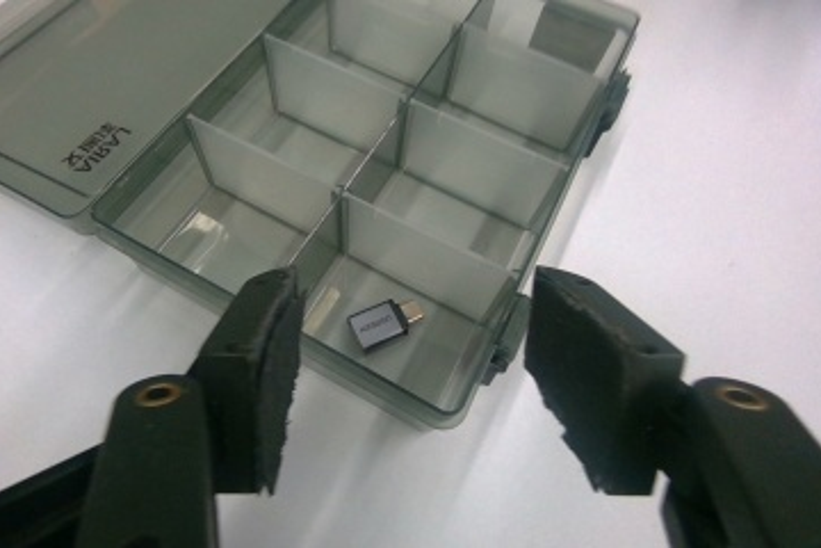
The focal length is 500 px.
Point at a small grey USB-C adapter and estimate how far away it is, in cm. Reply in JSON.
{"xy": [379, 325], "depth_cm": 18.0}
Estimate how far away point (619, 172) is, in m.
0.229
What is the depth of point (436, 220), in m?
0.209
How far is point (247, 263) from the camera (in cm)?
19.6
